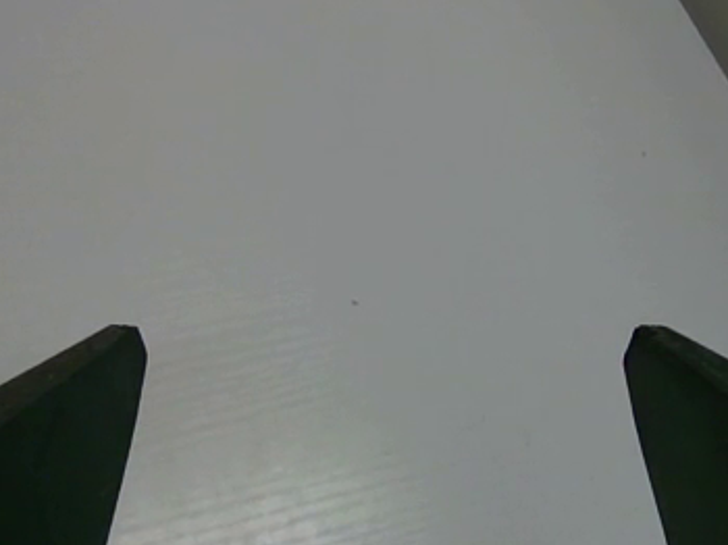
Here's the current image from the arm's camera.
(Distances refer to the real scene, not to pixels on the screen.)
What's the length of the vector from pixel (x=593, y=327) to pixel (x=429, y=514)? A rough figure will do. approximately 12 cm
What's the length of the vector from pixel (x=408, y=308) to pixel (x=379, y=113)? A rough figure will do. approximately 10 cm
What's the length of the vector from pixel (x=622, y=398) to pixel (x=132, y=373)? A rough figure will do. approximately 25 cm
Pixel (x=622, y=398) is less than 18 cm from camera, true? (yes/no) no
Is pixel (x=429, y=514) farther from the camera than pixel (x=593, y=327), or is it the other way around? pixel (x=593, y=327)
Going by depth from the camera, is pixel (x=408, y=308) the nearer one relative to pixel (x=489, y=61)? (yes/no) yes
